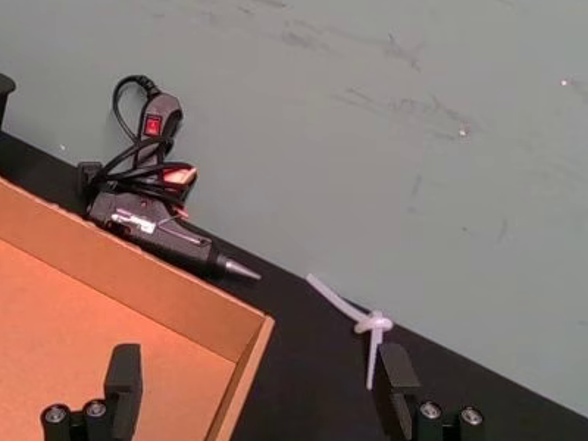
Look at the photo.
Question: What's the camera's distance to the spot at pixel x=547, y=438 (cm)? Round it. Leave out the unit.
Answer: 41

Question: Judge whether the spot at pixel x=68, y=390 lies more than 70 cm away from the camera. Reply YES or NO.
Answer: NO

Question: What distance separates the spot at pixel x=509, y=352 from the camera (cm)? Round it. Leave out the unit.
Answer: 44

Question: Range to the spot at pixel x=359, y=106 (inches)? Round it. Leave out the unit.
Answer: 15

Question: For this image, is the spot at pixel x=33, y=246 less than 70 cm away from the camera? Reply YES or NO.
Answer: YES

